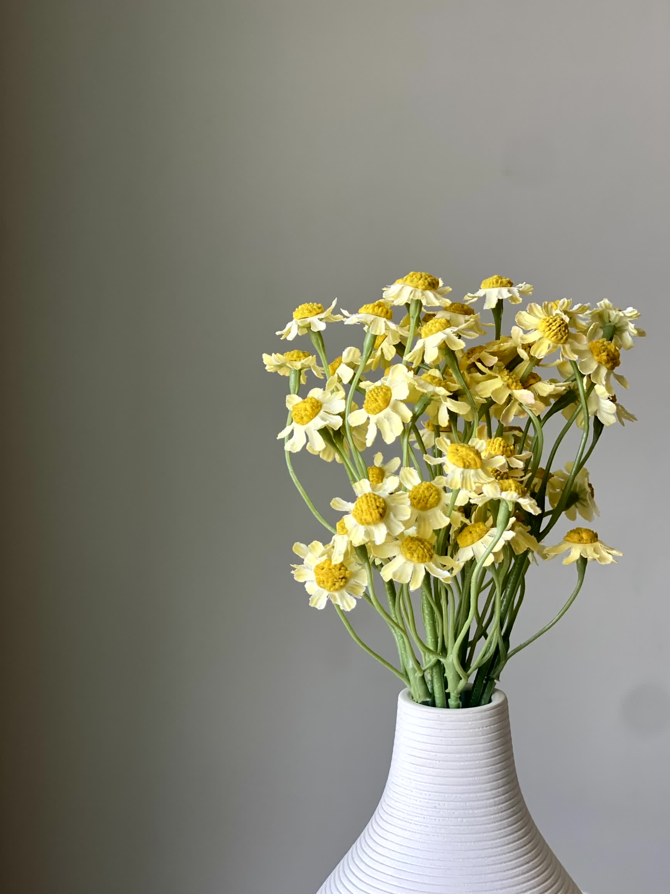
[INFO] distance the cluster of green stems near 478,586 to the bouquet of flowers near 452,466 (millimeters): 53
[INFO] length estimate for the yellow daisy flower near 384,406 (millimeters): 35
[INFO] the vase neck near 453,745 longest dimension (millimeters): 47
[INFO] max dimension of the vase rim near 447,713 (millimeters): 45
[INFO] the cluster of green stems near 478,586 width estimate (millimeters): 113
